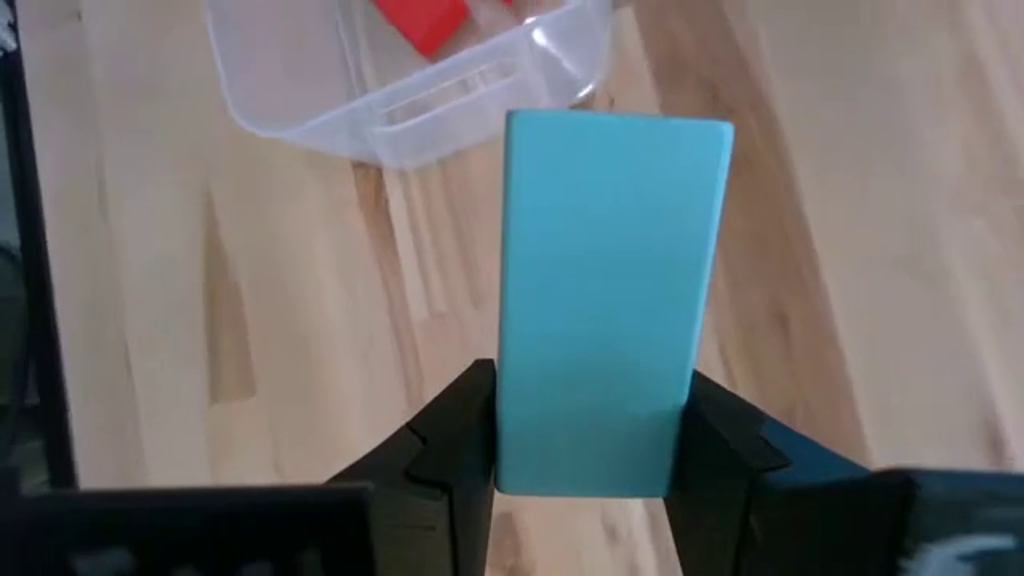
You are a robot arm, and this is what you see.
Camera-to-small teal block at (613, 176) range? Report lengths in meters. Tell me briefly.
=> Roughly 0.07 m.
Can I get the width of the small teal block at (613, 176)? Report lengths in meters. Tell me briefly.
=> I'd estimate 0.03 m.
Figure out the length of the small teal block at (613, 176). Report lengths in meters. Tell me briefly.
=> Estimated 0.06 m.
